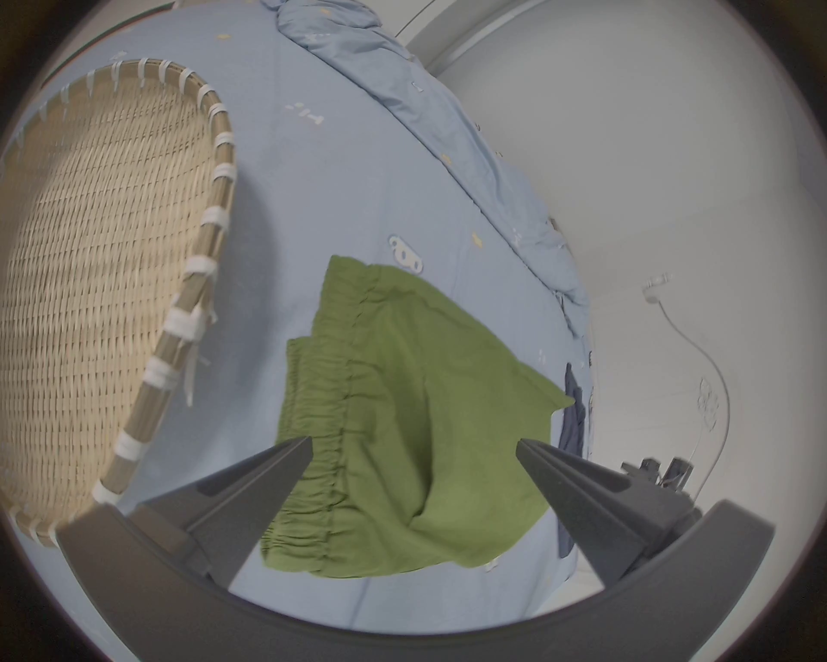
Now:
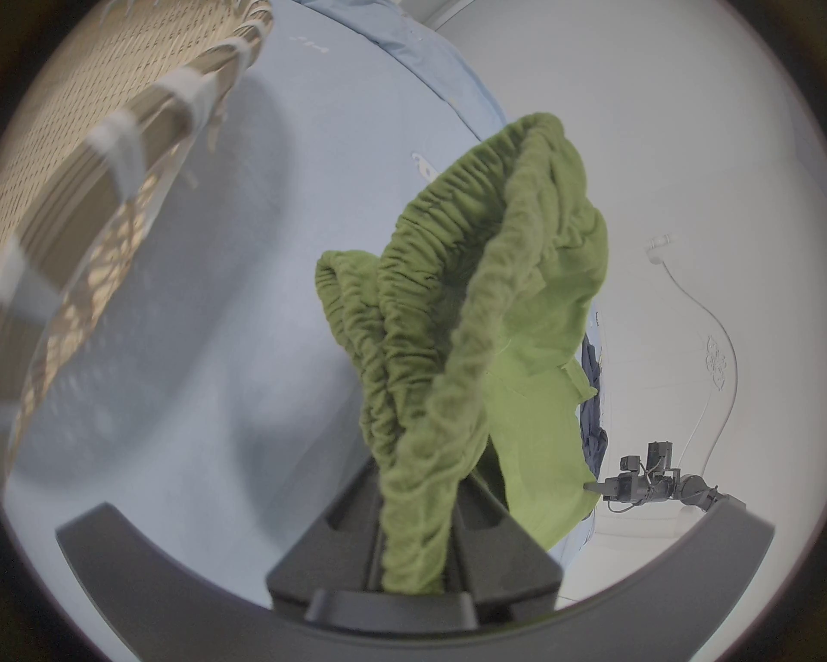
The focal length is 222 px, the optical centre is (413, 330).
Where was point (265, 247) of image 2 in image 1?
[257, 355]
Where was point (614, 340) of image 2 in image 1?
[606, 380]
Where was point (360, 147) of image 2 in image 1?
[339, 243]
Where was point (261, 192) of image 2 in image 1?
[253, 306]
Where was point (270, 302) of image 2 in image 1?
[262, 397]
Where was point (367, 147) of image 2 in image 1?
[345, 242]
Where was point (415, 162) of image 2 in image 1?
[392, 247]
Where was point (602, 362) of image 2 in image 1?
[593, 401]
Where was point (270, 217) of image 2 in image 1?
[260, 329]
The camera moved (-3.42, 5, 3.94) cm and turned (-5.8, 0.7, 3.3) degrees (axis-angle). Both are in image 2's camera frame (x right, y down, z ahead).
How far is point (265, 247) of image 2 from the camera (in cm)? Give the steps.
Same point in image 1: (257, 355)
Lens distortion: too large to triangulate
Depth by eye ≈ 9.2 cm
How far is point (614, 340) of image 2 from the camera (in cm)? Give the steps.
Same point in image 1: (606, 380)
Lens distortion: too large to triangulate
Depth by eye ≈ 82.9 cm
